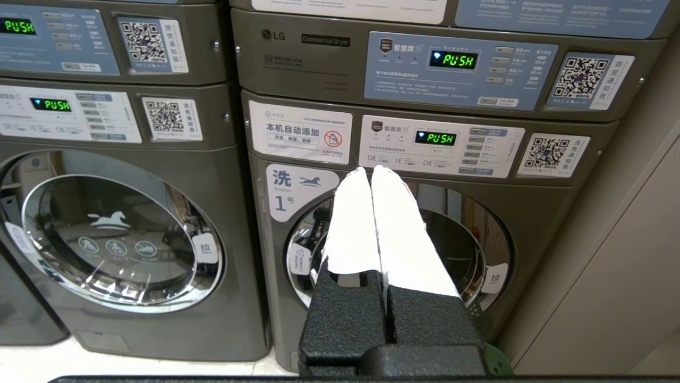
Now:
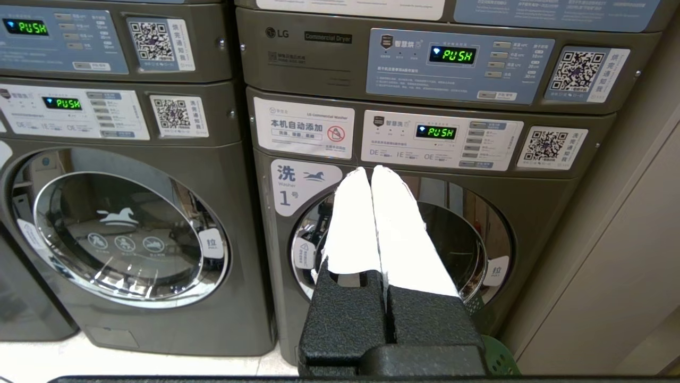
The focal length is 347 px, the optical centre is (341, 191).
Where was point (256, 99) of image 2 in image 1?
[251, 102]
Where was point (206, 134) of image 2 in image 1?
[200, 137]
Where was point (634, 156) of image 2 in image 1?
[636, 164]
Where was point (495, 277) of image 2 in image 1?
[493, 285]
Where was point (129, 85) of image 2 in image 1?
[120, 87]
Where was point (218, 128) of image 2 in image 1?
[212, 132]
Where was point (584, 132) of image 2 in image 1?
[586, 139]
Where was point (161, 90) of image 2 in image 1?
[153, 92]
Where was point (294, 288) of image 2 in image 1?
[289, 294]
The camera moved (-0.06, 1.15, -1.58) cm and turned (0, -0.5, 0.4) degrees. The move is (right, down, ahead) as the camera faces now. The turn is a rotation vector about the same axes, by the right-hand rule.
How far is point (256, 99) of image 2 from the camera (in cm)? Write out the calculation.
Same point in image 1: (251, 102)
Lens distortion: small
With the camera's turn undone = (251, 102) rotated by (0, 0.5, -0.4) degrees = (254, 103)
Disparity in y = 103 - 99 = 4 px, too small to triangulate
Depth by eye ≈ 64.5 cm
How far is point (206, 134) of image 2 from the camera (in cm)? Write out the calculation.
Same point in image 1: (200, 137)
Lens distortion: small
With the camera's turn undone = (200, 137) rotated by (0, 0.5, -0.4) degrees = (203, 138)
Disparity in y = 138 - 134 = 4 px, too small to triangulate
Depth by eye ≈ 71.1 cm
